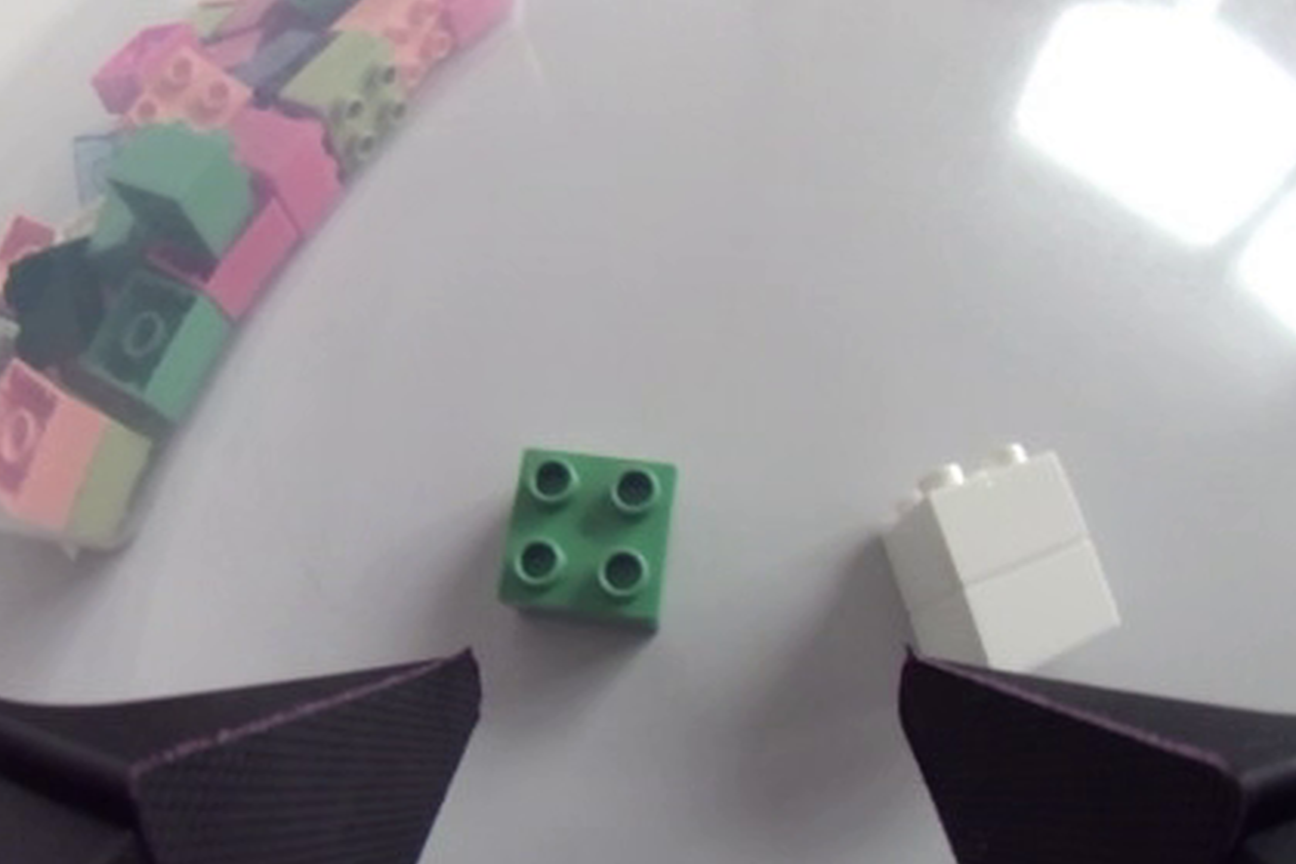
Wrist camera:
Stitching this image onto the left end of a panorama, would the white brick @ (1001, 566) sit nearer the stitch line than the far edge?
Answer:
yes
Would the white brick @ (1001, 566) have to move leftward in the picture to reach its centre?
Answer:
yes
